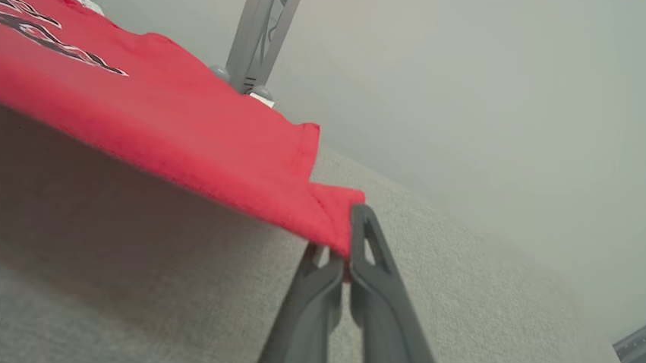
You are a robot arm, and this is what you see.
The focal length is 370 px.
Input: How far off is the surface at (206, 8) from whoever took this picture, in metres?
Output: 0.586 metres.
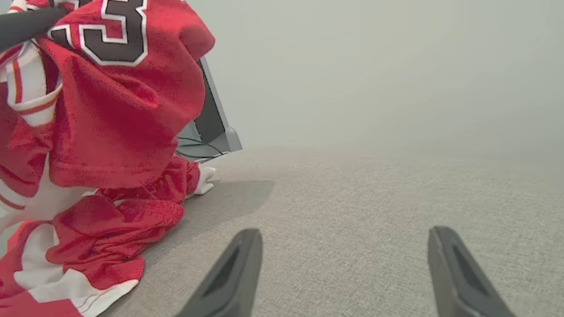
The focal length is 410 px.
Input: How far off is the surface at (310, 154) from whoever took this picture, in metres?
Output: 0.495 metres.
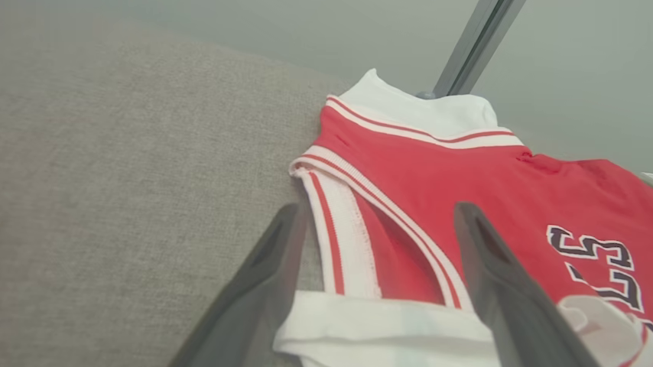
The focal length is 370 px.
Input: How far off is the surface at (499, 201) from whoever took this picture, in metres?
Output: 0.206 metres.
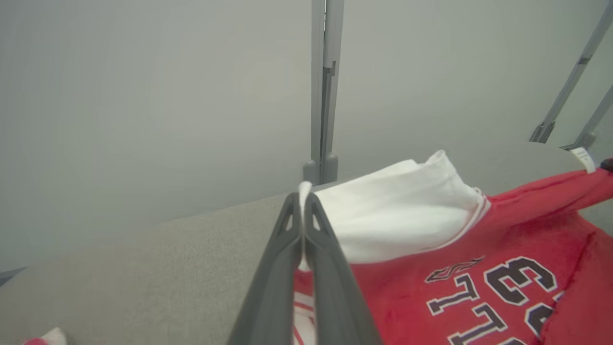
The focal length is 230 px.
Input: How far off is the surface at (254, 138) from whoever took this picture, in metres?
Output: 0.596 metres.
